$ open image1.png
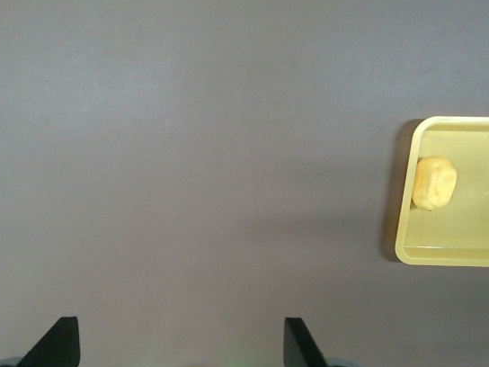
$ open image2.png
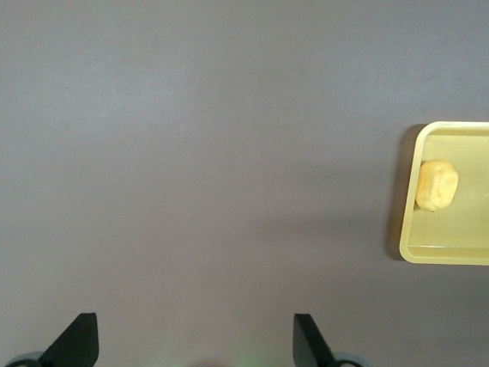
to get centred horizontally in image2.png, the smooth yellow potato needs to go left.
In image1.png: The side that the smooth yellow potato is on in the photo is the right.
